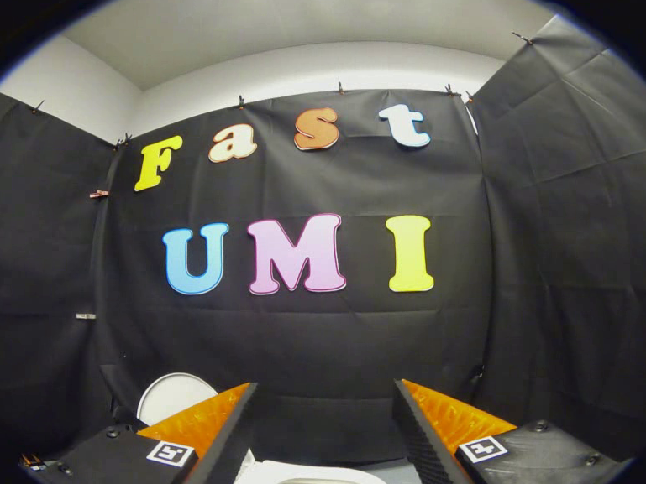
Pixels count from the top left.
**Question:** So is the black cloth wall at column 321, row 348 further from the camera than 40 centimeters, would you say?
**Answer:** yes

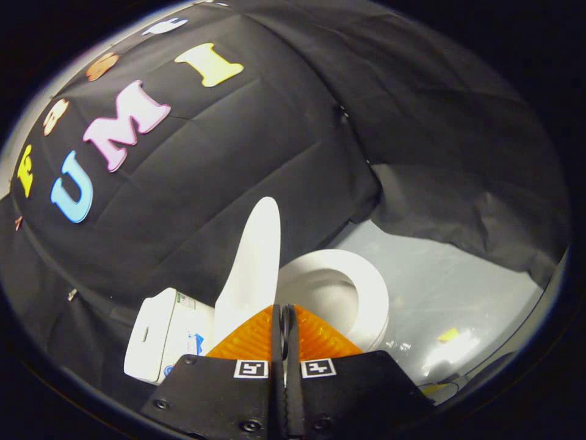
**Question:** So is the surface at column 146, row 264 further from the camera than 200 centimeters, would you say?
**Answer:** no

